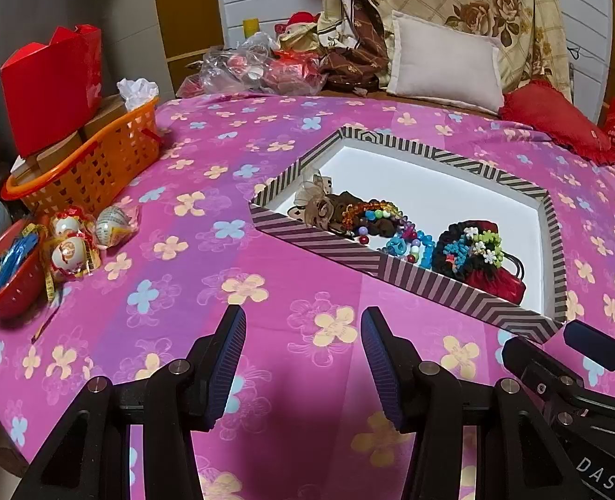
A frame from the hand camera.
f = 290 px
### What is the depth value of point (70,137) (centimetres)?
That's 29.0 centimetres.

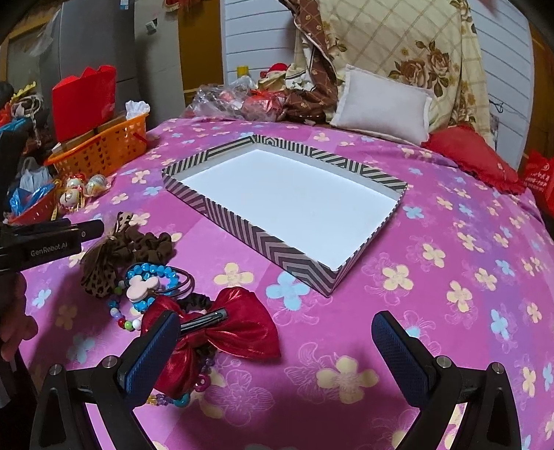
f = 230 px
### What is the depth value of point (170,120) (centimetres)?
That's 78.4 centimetres.

